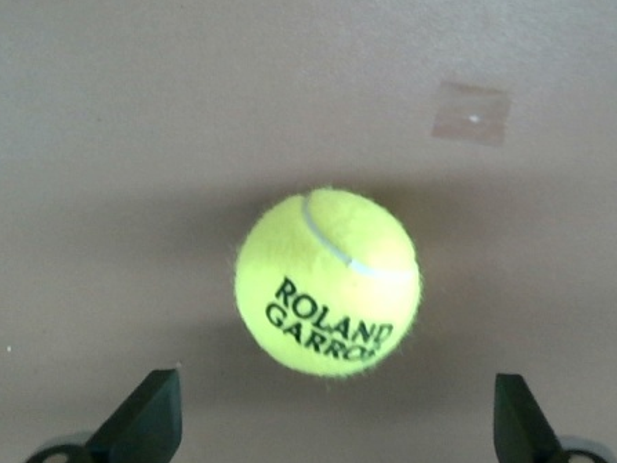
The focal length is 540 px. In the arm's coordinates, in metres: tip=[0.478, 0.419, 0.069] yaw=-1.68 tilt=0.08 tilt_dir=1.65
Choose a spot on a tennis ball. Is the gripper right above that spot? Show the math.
Tennis ball: at (326, 263)
Spot straight below the gripper: (349, 362)
Gap right in the picture ≈ -0.007 m
Gap up in the picture ≈ 0.035 m
Picture right, in the arm's axes = (cos(yaw), sin(yaw)) = (cos(-1.68), sin(-1.68)) = (-0.109, -0.994)
Picture up, in the arm's axes = (-sin(yaw), cos(yaw)) = (0.994, -0.109)
Move = gap right × picture right + gap up × picture up = -0.007 × (-0.109, -0.994) + 0.035 × (0.994, -0.109) = (0.036, 0.003) m
Target = tip + move = (0.478, 0.419) + (0.036, 0.003) = (0.514, 0.422) m
Distance to move = √(0.036² + 0.003²) = 0.036 m
Lined up (within 0.02 m)? 0.036 ≥ 0.02, so no
